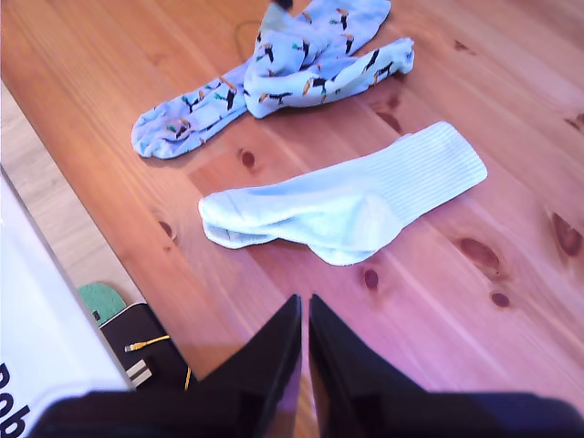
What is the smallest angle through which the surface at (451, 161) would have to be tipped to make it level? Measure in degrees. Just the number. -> 21
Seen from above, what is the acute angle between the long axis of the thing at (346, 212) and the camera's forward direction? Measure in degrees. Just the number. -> 65
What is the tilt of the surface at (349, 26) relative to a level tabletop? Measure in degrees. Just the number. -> 5
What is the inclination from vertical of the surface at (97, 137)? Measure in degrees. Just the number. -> 90
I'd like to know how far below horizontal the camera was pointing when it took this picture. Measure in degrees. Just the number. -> 64
